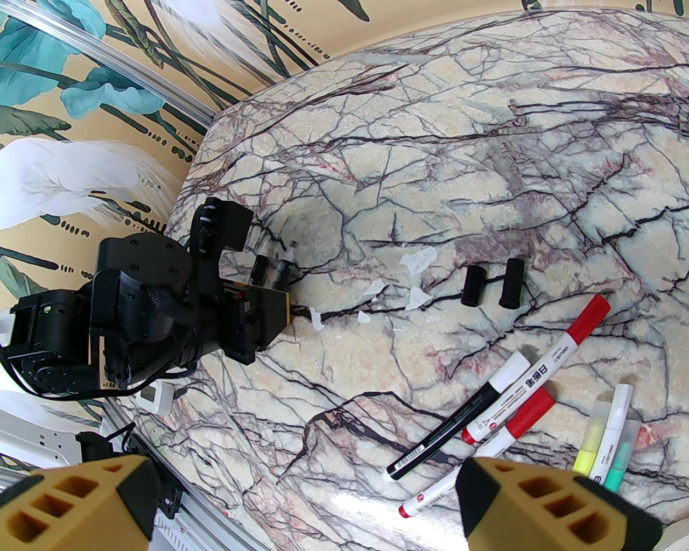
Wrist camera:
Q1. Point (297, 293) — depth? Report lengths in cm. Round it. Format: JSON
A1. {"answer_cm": 40}

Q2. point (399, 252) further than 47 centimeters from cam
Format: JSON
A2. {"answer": false}

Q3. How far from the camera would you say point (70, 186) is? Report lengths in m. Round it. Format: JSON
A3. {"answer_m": 0.63}

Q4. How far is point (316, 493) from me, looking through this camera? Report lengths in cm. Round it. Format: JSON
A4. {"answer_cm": 30}

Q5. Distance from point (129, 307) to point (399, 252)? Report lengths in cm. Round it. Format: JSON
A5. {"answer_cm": 24}

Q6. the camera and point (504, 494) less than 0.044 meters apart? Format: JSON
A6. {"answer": false}

